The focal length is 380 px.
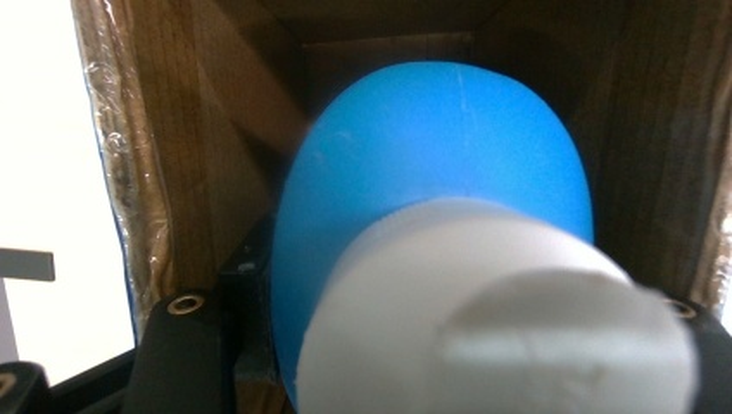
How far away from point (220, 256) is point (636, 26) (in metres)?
0.104

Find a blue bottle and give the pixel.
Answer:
(432,164)

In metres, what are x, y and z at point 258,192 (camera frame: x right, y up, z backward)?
(-0.031, 0.004, -0.109)

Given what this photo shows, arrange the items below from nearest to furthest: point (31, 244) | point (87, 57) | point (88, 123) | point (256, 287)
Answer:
point (87, 57)
point (256, 287)
point (88, 123)
point (31, 244)

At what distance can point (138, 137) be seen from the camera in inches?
2.38

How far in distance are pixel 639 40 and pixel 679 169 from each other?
0.030 metres

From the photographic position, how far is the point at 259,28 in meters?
0.114

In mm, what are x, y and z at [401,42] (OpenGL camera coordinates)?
(19, 88, -199)

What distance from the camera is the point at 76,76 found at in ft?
0.751

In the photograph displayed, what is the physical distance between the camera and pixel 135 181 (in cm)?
6.1

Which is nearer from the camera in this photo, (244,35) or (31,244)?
(244,35)

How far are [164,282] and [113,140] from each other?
2.6 centimetres

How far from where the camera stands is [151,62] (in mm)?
63

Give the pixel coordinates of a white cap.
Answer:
(503, 318)

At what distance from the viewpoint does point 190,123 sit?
7.7 cm

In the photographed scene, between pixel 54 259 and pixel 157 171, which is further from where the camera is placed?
pixel 54 259

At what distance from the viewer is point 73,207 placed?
25.0 centimetres

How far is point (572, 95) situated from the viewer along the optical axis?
97 mm

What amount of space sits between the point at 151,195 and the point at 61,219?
254mm
